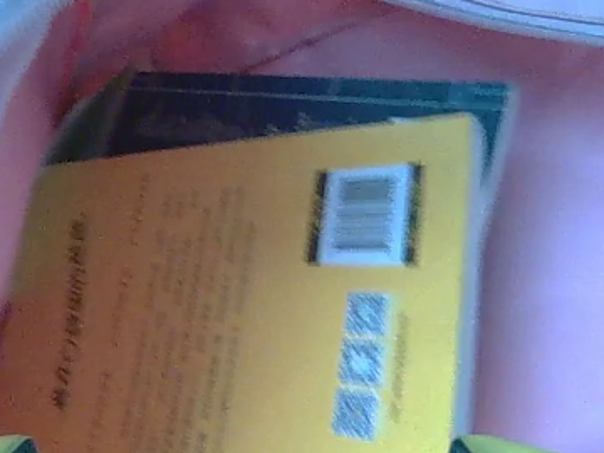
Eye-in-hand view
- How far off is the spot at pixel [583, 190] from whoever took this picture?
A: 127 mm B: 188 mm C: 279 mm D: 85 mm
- C
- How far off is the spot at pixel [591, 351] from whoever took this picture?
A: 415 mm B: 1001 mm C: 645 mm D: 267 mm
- D
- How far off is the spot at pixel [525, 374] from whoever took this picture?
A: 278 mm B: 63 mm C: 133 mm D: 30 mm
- A
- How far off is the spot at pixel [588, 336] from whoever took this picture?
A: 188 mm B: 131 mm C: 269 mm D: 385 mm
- C
